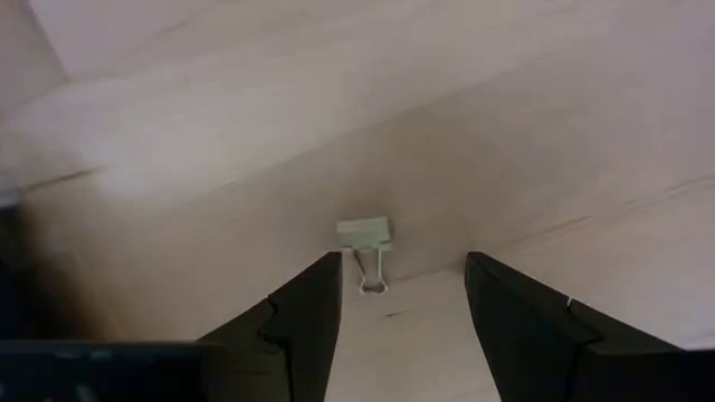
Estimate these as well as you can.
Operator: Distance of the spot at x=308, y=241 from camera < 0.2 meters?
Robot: Yes
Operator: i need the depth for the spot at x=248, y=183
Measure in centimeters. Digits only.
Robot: 10.8
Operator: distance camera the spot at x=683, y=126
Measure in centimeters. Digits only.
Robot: 9.6
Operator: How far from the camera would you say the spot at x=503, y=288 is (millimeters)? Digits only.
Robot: 82
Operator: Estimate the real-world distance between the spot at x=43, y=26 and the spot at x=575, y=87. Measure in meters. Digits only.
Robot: 0.149
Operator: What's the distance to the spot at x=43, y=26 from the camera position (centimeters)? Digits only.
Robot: 10.2
